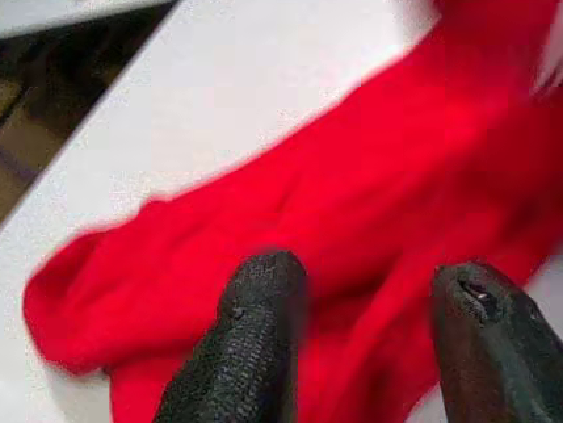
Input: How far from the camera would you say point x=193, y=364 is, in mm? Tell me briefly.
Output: Point x=193, y=364 has a depth from the camera of 65 millimeters.
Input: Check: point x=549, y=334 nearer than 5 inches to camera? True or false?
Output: True
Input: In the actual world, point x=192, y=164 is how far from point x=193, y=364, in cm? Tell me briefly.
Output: Straight-line distance, point x=192, y=164 to point x=193, y=364: 35.2 centimeters.
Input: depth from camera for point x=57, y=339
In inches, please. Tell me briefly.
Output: Seen from the camera, point x=57, y=339 lies at a depth of 12.3 inches.
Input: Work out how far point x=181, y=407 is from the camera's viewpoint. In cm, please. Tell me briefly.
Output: The distance between the lens and point x=181, y=407 is 6.1 centimeters.
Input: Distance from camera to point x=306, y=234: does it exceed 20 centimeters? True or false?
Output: True
